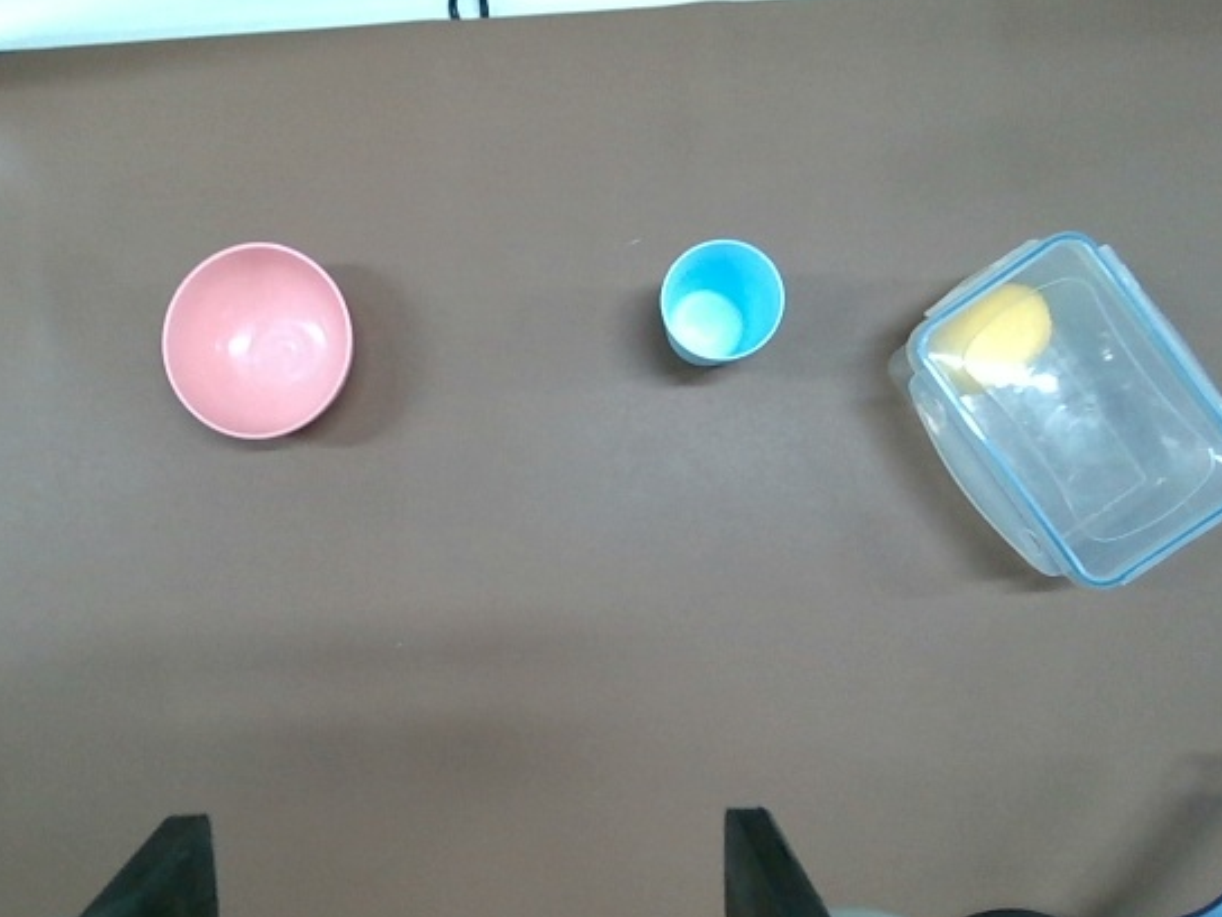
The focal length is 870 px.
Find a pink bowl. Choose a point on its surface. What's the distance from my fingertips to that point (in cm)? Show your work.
Where the fingertips would meet: pixel (472, 821), depth ≈ 16.4 cm
Pink bowl: pixel (258, 339), depth ≈ 63.0 cm
Ahead = object depth - fingertip depth = 63.0 - 16.4 = 46.6 cm
Right of the fingertips ≈ -18.6 cm
Down from the fingertips ≈ -18.0 cm
Straight-line distance = √(ahead² + right² + down²) = √(46.6² + (-18.6)² + (-18.0)²) = 53.3 cm
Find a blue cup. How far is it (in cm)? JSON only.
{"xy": [720, 294], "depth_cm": 61.0}
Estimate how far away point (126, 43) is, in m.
0.658
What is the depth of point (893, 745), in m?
0.607
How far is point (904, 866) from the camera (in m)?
0.606
